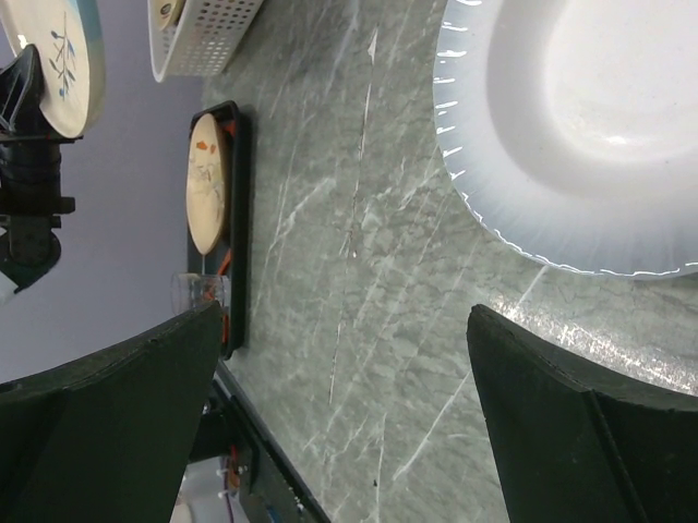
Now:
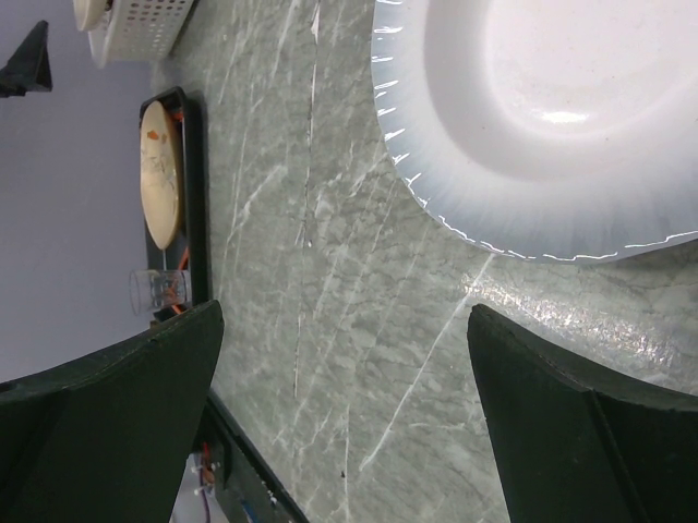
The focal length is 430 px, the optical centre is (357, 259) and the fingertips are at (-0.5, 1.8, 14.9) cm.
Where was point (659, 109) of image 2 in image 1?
out of view
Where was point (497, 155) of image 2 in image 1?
[555, 174]
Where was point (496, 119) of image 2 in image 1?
[554, 140]
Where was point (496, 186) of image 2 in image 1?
[554, 203]
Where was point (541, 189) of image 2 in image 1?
[600, 207]
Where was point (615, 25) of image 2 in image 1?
[680, 55]
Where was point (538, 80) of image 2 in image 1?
[597, 104]
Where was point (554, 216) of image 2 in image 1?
[613, 233]
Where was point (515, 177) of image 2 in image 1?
[573, 195]
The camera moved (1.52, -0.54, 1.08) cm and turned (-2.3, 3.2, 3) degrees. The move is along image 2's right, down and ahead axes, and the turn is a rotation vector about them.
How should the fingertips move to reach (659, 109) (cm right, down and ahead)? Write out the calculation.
In image 1: out of view, so can't triangulate
Depth by eye ≈ 13.9 cm
Right of the camera = (x - centre x) * depth / focal length = (659 - 357) * 13.9 / 430 = 9.8 cm
Down from the camera = (y - centre y) * depth / focal length = (109 - 259) * 13.9 / 430 = -4.8 cm
Offset = (right, down, depth) - fingertips = (9.8, -4.8, 13.9) - (-0.5, 1.8, 14.9) = (10.3, -6.6, -1.0) cm
If I closed now, would that point be between the fingertips? no
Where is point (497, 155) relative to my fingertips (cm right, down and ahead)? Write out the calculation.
In image 1: (555, 174)
Lens distortion: small
Corrected for the turn = (555, 174) rotated by (2.3, -3.2, -3) degrees = (523, 149)
Disparity in x = 523 - 497 = 26 px
Pixels from centre = 523 - 357 = 166 px
Depth = (focal length * move right - pixels from centre * move ahead) / disparity = (430 * 1.52 - 166 * 1.08) / 26 = (653.6 - 179.28) / 26 = 474.32 / 26 = 18.2 cm
Right of the camera = (x - centre x) * depth / focal length = (497 - 357) * 18.2 / 430 = 5.9 cm
Down from the camera = (y - centre y) * depth / focal length = (155 - 259) * 18.2 / 430 = -4.4 cm
Offset = (right, down, depth) - fingertips = (5.9, -4.4, 18.2) - (-0.5, 1.8, 14.9) = (6.4, -6.2, 3.3) cm
If I closed now, would that point be between the fingertips? no
